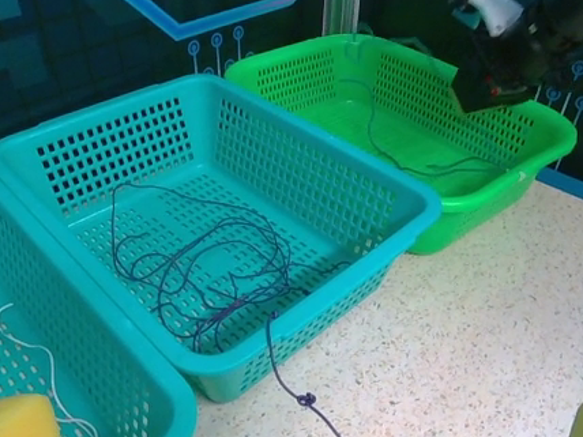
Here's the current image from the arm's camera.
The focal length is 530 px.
### Which of the spot at pixel (322, 14) and the spot at pixel (154, 143) is at the front, depth-wise?
spot at pixel (154, 143)

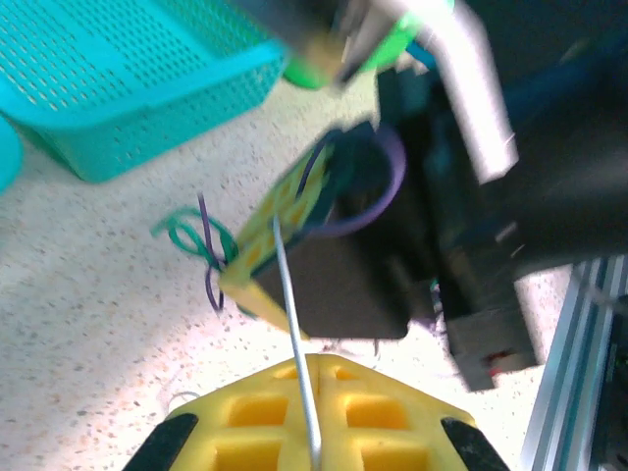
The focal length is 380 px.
### Which of the spot at pixel (574, 281) and the spot at pixel (488, 282) is at the front, depth-wise?
spot at pixel (488, 282)

